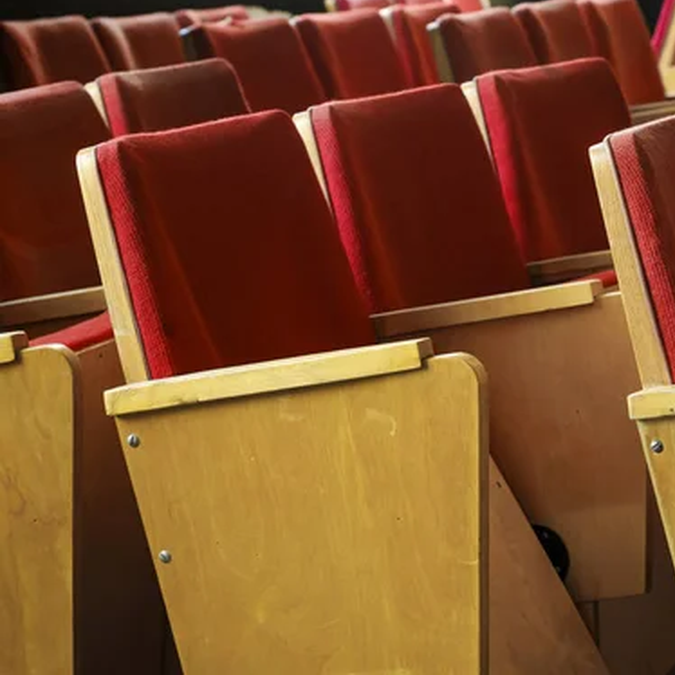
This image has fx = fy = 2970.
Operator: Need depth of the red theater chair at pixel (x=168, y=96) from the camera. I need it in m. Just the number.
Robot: 4.92
